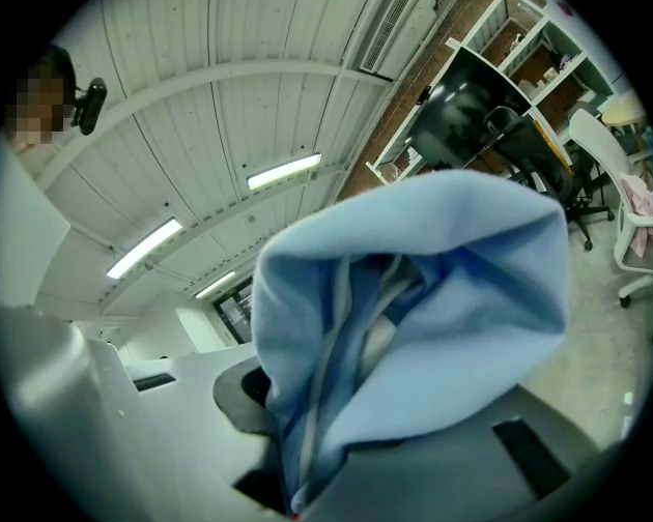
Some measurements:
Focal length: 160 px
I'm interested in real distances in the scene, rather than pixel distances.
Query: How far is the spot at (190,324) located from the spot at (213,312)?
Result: 1.2 meters
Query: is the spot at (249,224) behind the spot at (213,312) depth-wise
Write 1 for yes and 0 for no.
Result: 0
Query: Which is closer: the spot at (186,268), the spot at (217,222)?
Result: The spot at (217,222)
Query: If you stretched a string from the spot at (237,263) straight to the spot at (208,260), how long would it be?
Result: 0.9 meters
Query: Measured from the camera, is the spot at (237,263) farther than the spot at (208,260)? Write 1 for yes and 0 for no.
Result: 1
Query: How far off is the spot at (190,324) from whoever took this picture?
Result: 2.9 meters
